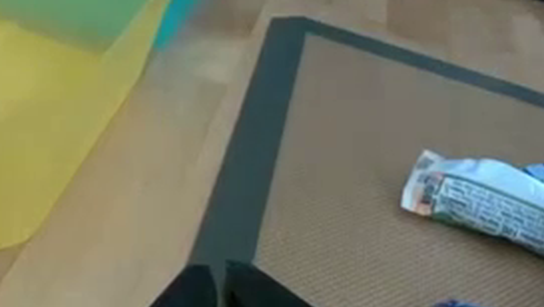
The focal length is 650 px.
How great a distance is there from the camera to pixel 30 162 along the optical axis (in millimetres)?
201

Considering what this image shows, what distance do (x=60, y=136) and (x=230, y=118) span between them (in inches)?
5.52

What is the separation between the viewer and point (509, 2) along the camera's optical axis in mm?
668

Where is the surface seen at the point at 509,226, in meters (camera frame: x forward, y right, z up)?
(0.325, 0.106, -0.034)

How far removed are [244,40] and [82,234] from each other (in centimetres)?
22.2

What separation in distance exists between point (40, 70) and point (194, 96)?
3.34 inches

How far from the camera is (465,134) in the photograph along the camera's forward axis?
1.381ft

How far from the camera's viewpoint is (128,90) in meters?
0.331

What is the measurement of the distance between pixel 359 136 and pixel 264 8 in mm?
155

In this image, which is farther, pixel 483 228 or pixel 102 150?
pixel 483 228

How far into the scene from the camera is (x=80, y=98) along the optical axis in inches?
8.84

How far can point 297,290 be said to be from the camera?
0.861ft

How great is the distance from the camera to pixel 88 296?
22.2cm

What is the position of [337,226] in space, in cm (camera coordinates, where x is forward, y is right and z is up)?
(30.5, 2.8, -3.3)

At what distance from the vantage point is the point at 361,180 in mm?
343

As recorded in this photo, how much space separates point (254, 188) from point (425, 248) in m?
0.082

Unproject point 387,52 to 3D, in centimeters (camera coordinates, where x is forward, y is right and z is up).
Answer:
(48.7, 7.8, 7.1)

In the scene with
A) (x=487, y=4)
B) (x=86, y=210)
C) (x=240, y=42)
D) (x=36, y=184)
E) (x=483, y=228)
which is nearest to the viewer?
(x=36, y=184)

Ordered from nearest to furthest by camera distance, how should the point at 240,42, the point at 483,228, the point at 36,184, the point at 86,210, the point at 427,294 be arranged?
the point at 36,184 → the point at 86,210 → the point at 427,294 → the point at 483,228 → the point at 240,42

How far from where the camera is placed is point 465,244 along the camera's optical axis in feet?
1.072

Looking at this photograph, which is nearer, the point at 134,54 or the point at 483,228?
the point at 134,54

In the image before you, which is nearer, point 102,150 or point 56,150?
point 56,150

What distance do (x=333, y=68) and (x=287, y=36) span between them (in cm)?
4.4
